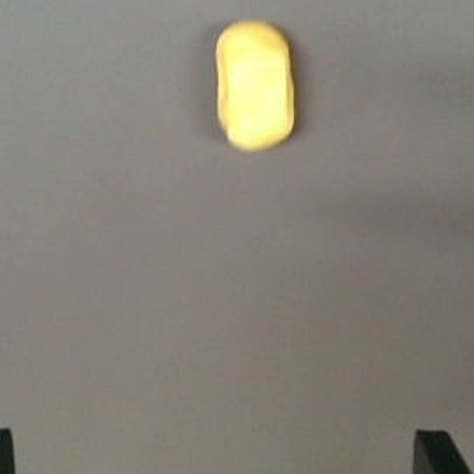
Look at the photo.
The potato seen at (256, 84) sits 485 millimeters from the camera.
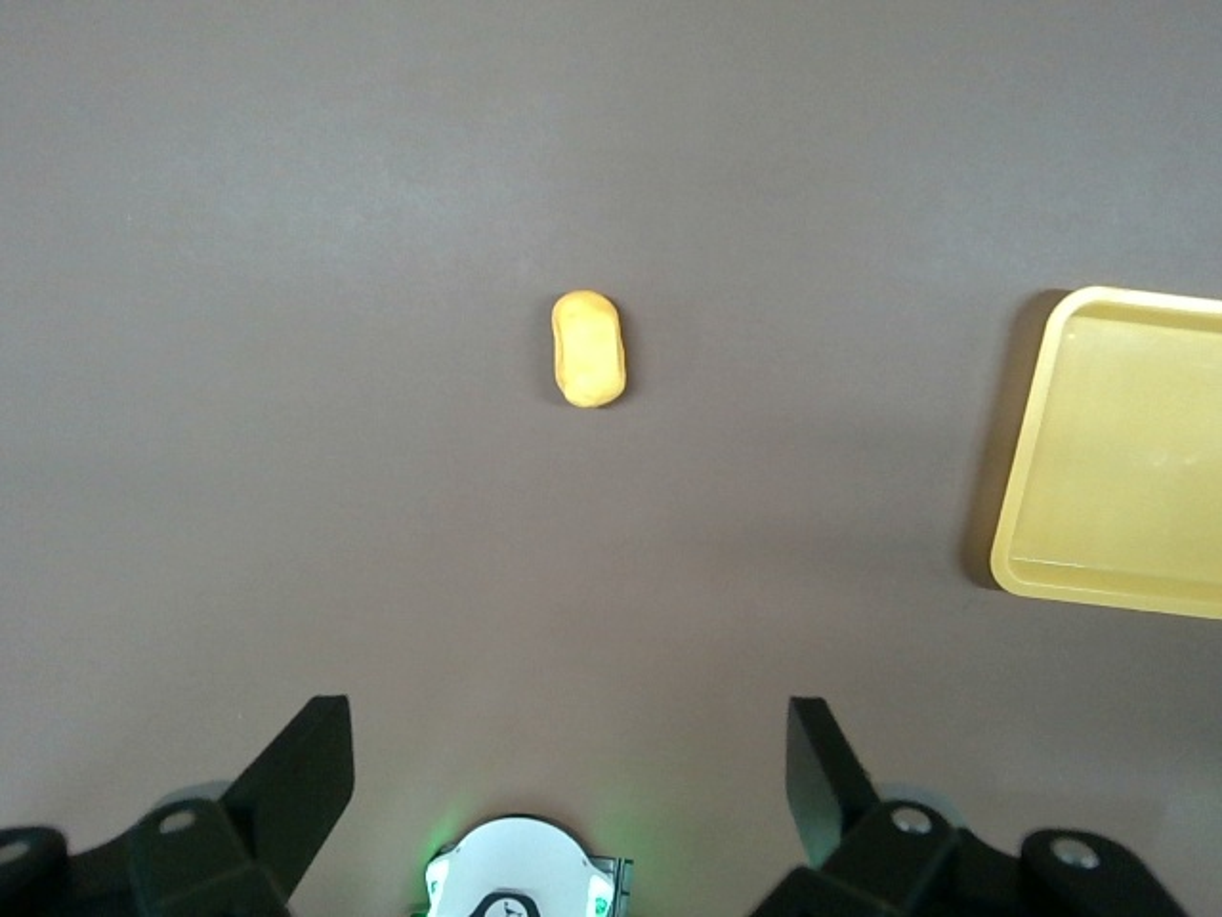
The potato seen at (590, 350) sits 583 millimeters from the camera.
